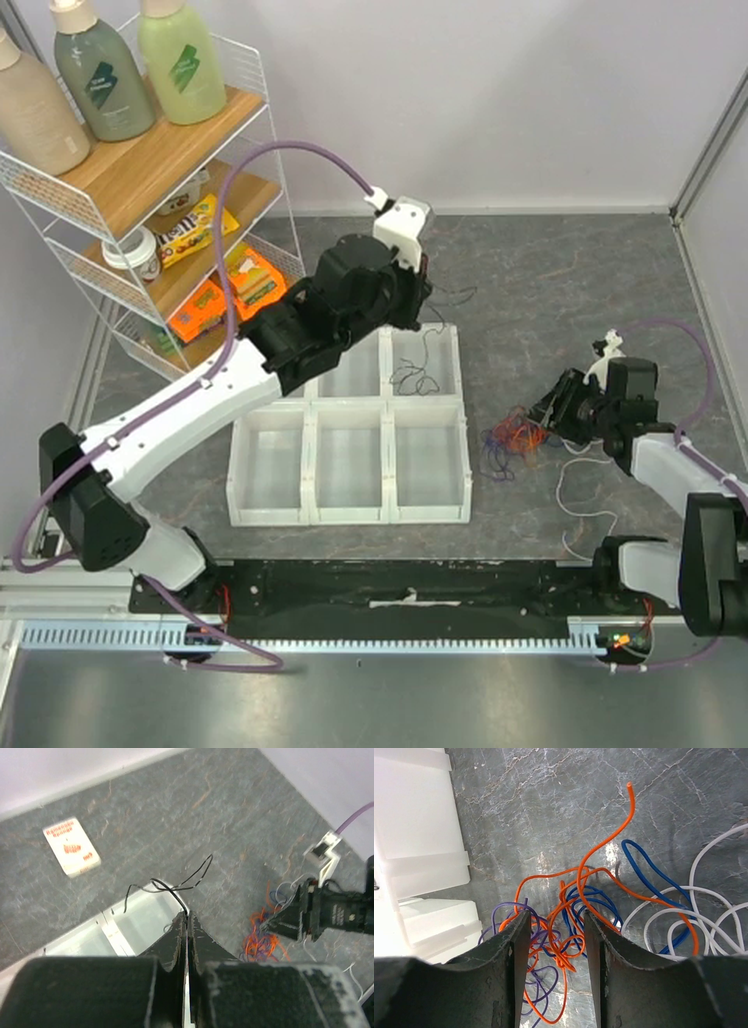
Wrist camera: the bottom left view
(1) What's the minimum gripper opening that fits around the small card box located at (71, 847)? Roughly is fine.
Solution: Around 68 millimeters
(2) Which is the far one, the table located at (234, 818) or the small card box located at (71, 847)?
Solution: The table
